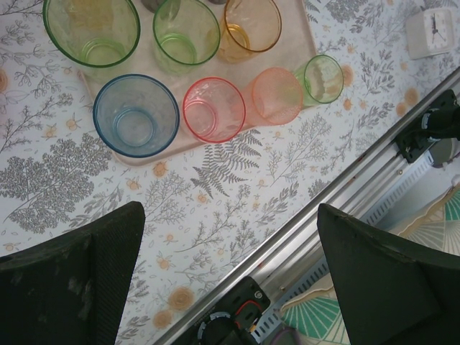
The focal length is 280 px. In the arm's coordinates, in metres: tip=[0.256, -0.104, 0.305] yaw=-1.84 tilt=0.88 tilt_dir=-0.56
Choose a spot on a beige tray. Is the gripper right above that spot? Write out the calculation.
Beige tray: at (295, 48)
Going straight down, the gripper lands at: (167, 179)
Offset right in the picture ≈ 0.221 m
Offset up in the picture ≈ 0.226 m
Picture right, in the arm's axes = (cos(yaw), sin(yaw)) = (cos(-1.84), sin(-1.84)) = (-0.266, -0.964)
Picture up, in the arm's axes = (-sin(yaw), cos(yaw)) = (0.964, -0.266)
Move = offset right × picture right + offset up × picture up = 0.221 × (-0.266, -0.964) + 0.226 × (0.964, -0.266) = (0.159, -0.273) m
Target = tip + move = (0.256, -0.104) + (0.159, -0.273) = (0.415, -0.377) m
Distance to move = √(0.159² + (-0.273)²) = 0.316 m
Lined up (within 0.02 m)? 0.316 ≥ 0.02, so no
